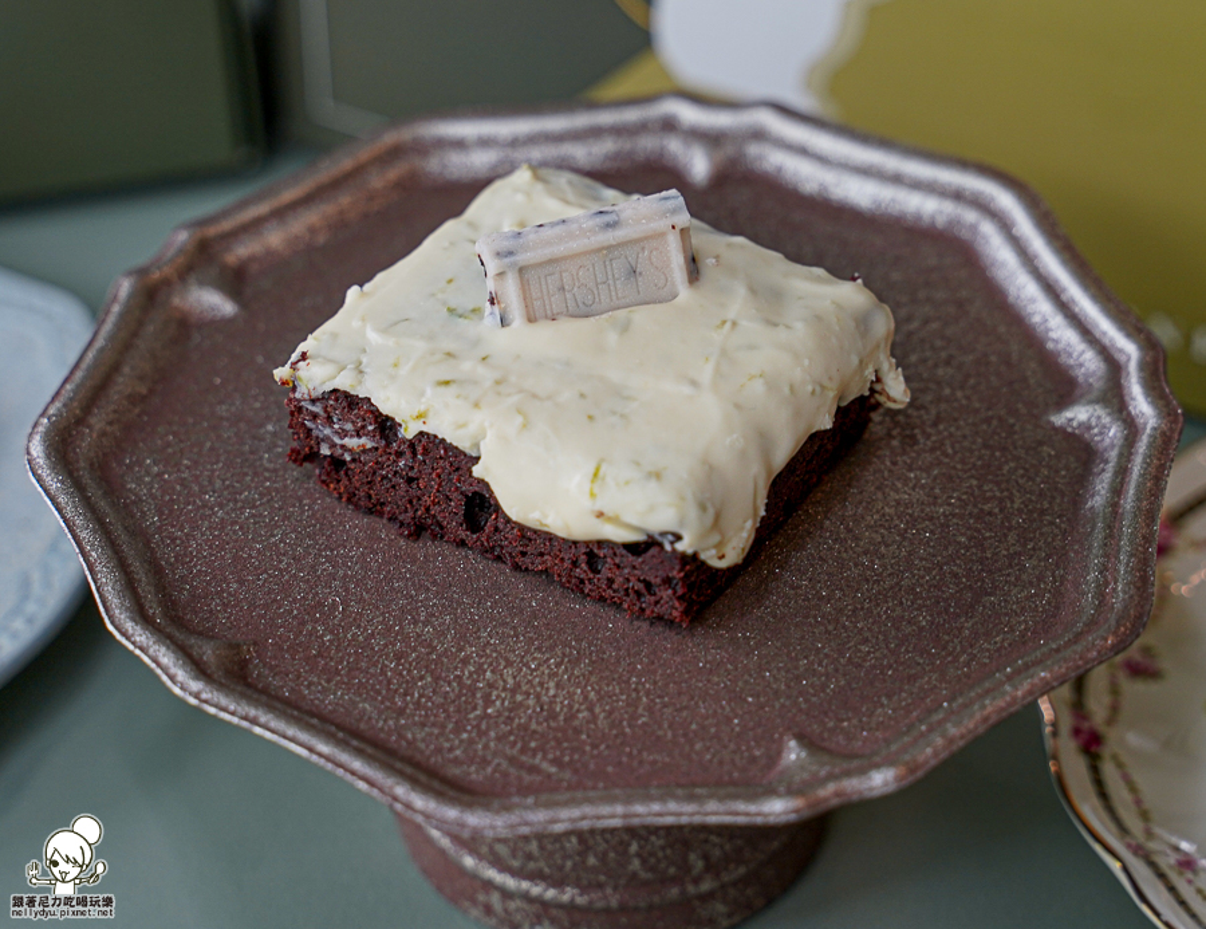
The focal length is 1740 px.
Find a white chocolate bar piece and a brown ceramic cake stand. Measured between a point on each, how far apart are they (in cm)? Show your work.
White chocolate bar piece: at (590, 260), depth ≈ 28.4 cm
Brown ceramic cake stand: at (568, 677), depth ≈ 26.9 cm
Difference in the image plane ≈ 6.6 cm
Depth difference = 28.4 - 26.9 = 1.5 cm
Distance = √(difference in the image plane² + depth difference²) = √(6.6² + 1.5²) = 6.8 cm
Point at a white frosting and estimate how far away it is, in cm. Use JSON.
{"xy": [613, 377], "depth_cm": 27.7}
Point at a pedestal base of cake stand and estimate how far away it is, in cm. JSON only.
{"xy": [615, 872], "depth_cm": 28.9}
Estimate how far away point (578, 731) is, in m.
0.261
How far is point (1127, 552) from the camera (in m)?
0.277
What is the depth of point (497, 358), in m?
0.281
